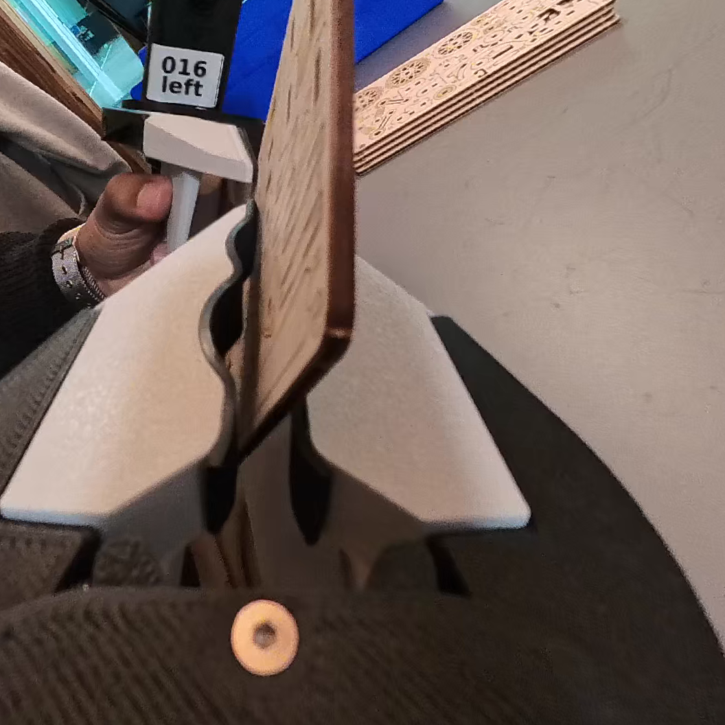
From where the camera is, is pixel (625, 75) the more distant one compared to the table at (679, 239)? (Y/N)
Y.
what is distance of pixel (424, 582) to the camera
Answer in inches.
2.6 inches from the camera.
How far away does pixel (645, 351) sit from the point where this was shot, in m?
Pixel (645, 351) sits about 0.191 meters away.
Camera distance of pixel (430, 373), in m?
Maybe 0.087 meters.
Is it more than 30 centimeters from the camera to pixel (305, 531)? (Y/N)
N.
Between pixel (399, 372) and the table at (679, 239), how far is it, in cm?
Roughly 16.5 centimeters.
